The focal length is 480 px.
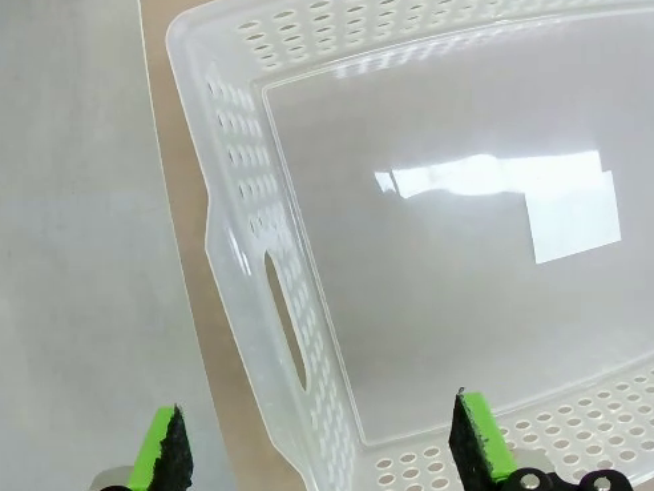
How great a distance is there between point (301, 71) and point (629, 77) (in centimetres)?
16.3

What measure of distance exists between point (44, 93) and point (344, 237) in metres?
1.146

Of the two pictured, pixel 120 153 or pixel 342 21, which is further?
pixel 120 153

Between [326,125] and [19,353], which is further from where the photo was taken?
[19,353]

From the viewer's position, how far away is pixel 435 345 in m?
0.223

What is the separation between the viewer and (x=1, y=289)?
110.6 cm

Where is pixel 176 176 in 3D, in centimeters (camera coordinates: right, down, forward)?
(-6.9, -3.2, 21.3)

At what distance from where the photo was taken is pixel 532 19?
7.70 inches

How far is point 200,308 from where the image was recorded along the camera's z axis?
224 millimetres

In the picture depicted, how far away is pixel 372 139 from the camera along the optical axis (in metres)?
0.208

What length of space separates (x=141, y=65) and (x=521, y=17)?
1022 millimetres

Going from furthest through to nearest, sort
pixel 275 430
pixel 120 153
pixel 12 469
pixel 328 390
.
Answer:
pixel 12 469 > pixel 120 153 > pixel 328 390 > pixel 275 430

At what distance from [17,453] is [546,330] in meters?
1.572

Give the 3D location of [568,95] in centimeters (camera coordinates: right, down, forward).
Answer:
(11.5, -7.2, 20.2)

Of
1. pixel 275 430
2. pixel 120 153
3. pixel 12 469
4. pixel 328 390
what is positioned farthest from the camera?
pixel 12 469

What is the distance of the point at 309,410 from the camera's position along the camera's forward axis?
165 mm

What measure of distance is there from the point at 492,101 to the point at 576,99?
0.044m

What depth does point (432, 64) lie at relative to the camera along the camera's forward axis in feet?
0.661

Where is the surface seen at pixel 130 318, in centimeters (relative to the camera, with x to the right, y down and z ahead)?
(-48.1, 17.8, 110.7)

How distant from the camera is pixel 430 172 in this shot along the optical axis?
0.690ft

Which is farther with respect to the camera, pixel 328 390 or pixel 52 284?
pixel 52 284

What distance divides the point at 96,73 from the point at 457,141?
1080 mm

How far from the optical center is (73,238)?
1.080 m
